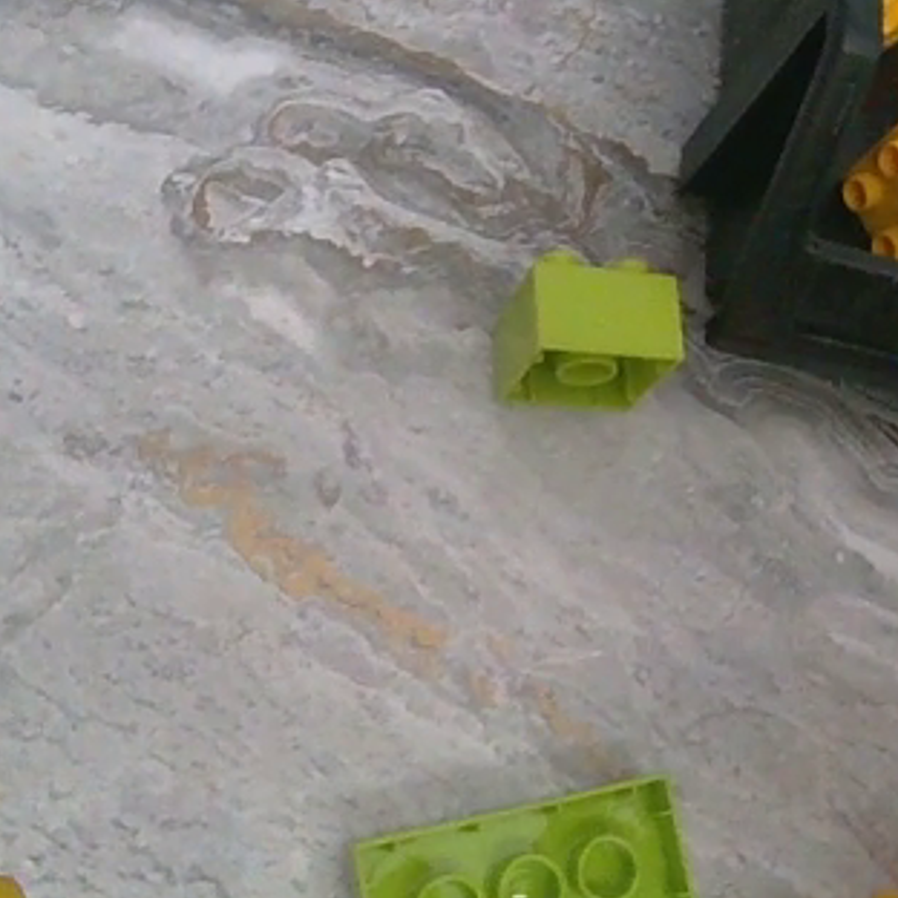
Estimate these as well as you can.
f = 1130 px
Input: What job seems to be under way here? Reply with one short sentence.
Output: It looks like toy bricks are being picked up and put into a container.
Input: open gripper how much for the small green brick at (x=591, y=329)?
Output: 4 centimetres
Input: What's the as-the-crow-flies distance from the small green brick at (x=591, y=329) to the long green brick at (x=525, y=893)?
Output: 11 centimetres
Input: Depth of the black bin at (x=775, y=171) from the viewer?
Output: 24 centimetres
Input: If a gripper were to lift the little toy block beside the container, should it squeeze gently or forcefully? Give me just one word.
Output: Gently
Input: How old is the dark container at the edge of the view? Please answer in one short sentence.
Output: I can't tell its age from a photo.
